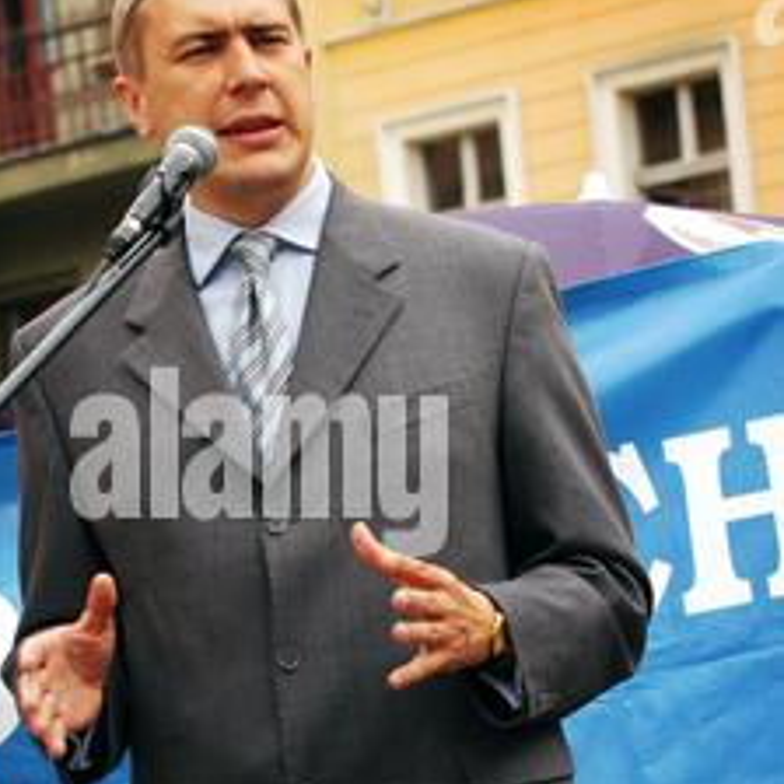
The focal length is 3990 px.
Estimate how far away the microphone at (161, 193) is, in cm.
421.5
